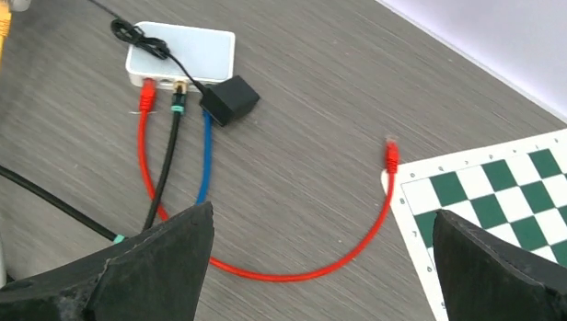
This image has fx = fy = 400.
<question>For this image, determine the depth of the spot at pixel column 297, row 254. Use centimetres. No need to be exact. Number only.</question>
<answer>38</answer>
<question>Find the distance between the spot at pixel column 1, row 227 and the camera. Use centimetres. No need to be exact. Number only.</question>
<answer>36</answer>
<question>The spot at pixel column 297, row 254 from the spot at pixel column 561, row 189, distance? Use centimetres. No need to be exact. Number only.</question>
<answer>34</answer>
<question>Under 20 centimetres from the camera, the spot at pixel column 289, row 266? Yes or no?</question>
<answer>no</answer>
<question>So how far is the spot at pixel column 1, row 227 from the spot at pixel column 384, row 143? Use centimetres. No need to be exact. Number only.</question>
<answer>37</answer>
<question>In this picture, how far from the camera is the spot at pixel column 307, row 279? Use centimetres. No need to be exact. Number only.</question>
<answer>37</answer>
<question>How far does the camera sit from the spot at pixel column 561, row 189? Use centimetres. No need to be exact. Number only.</question>
<answer>45</answer>
